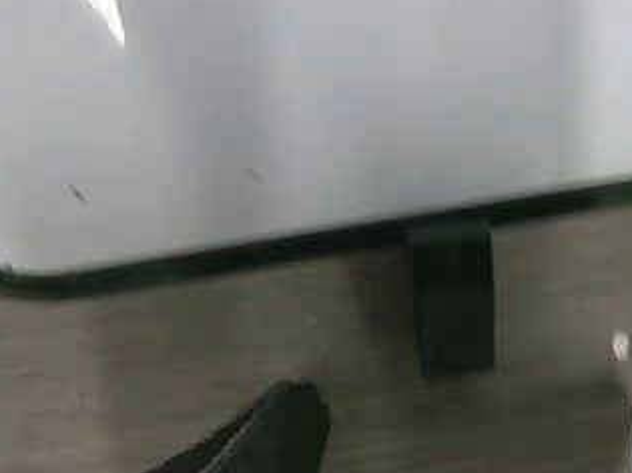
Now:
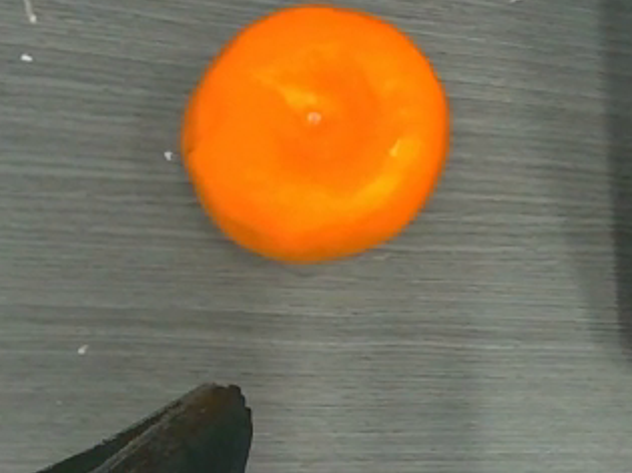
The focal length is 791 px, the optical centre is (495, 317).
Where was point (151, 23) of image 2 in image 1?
out of view
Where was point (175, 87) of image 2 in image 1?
out of view
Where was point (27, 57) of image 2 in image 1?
out of view
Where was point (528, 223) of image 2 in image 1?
out of view
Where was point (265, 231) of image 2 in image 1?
out of view
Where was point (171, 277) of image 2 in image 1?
out of view
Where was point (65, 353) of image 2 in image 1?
out of view
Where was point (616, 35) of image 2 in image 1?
out of view
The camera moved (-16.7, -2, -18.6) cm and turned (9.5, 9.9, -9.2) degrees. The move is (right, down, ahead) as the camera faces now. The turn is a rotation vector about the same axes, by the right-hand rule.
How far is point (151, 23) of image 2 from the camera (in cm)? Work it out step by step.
Match in image 1: out of view, so can't triangulate
Depth ≈ 27.7 cm
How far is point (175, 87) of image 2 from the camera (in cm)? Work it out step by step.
Match in image 1: out of view, so can't triangulate
Depth ≈ 27.7 cm
